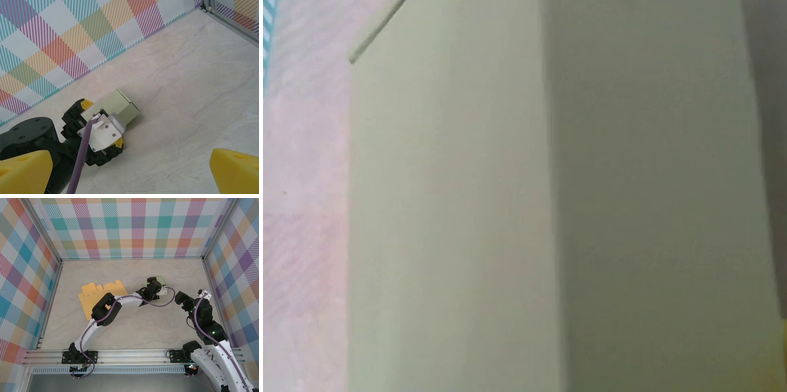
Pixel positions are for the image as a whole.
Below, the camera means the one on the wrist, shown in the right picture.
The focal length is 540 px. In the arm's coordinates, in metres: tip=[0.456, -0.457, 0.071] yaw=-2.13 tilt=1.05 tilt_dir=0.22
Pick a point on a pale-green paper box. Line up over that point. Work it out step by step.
Pale-green paper box: pixel (556, 172)
Where the gripper would land: (483, 351)
Offset right in the picture ≈ 0.028 m
Offset up in the picture ≈ 0.026 m
Picture right, in the arm's axes = (cos(yaw), sin(yaw)) = (cos(-2.13), sin(-2.13)) = (-0.531, -0.848)
Picture up, in the arm's axes = (-sin(yaw), cos(yaw)) = (0.848, -0.531)
Move = offset right × picture right + offset up × picture up = 0.028 × (-0.531, -0.848) + 0.026 × (0.848, -0.531) = (0.007, -0.038) m
Target = tip + move = (0.456, -0.457) + (0.007, -0.038) = (0.463, -0.495) m
Distance to move = √(0.007² + (-0.038)²) = 0.039 m
Lined up before the move (within 0.02 m)? 0.039 ≥ 0.02, so no
